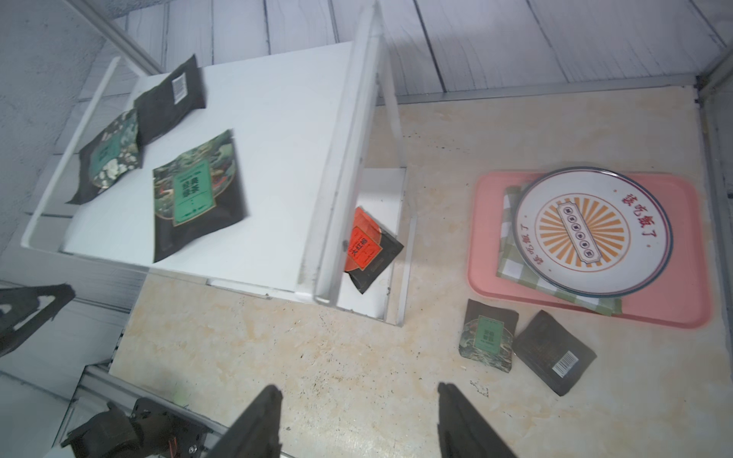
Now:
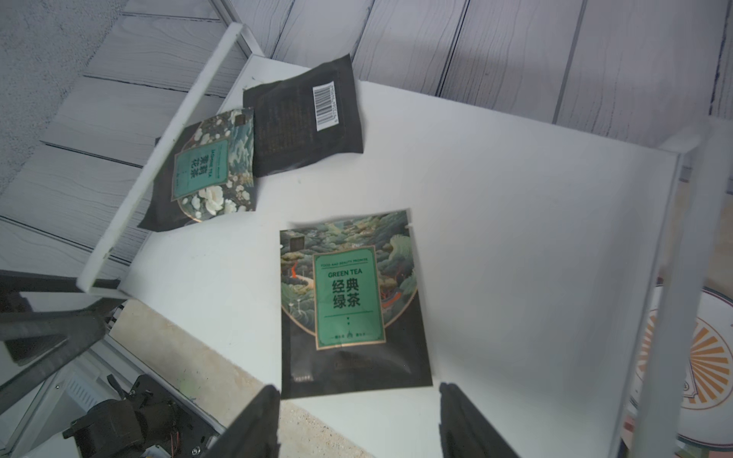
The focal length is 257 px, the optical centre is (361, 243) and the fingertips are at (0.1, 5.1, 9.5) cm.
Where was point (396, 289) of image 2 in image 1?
[223, 175]
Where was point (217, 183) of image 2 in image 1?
[113, 157]
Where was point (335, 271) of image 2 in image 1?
[185, 177]
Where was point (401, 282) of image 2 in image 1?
[226, 170]
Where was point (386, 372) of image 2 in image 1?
[218, 221]
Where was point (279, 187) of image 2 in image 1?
[155, 148]
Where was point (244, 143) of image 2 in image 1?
[130, 128]
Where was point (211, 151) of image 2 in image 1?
[110, 141]
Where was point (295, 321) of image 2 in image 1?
[162, 217]
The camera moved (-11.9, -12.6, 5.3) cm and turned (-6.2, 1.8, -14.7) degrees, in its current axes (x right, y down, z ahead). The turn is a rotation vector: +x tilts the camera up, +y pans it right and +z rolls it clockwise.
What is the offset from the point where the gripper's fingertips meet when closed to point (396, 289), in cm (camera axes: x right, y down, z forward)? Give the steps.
In image 1: (223, 175)
Lens distortion: small
Without the rotation = (223, 175) rotated by (6.2, -1.8, 14.7) degrees = (233, 107)
Disparity in y = 107 − 289 = -182 px
Pixels from centre = 107 − 243 = -136 px
Depth = (focal length × move down − pixels from centre × move ahead) / disparity = (257 × (-12.6) − (-136) × 5.3) / (-182) = (-3238.2 − (-720.8)) / (-182) = -2517.4 / (-182) = 13.8 cm
Right of the camera ≈ 1.9 cm
Down from the camera ≈ 2.3 cm
From the fingertips = (right, down, depth) − fingertips = (1.9, 2.3, 13.8) − (0.1, 5.1, 9.5) = (1.8, -2.8, 4.3) cm
Would the fingertips close on that exact spot? no
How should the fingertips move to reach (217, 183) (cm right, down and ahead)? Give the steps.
In image 1: (113, 157)
Lens distortion: small
Without the rotation = (113, 157) rotated by (6.2, -1.8, 14.7) degrees = (118, 54)
Disparity in y = 54 − 183 = -129 px
Pixels from centre = 54 − 243 = -189 px
Depth = (focal length × move down − pixels from centre × move ahead) / disparity = (257 × (-12.6) − (-189) × 5.3) / (-129) = (-3238.2 − (-1001.7)) / (-129) = -2236.5 / (-129) = 17.3 cm
Right of the camera ≈ -9.7 cm
Down from the camera ≈ -3.8 cm
From the fingertips = (right, down, depth) − fingertips = (-9.7, -3.8, 17.3) − (0.1, 5.1, 9.5) = (-9.8, -8.9, 7.8) cm
Would the fingertips close on that exact spot? no
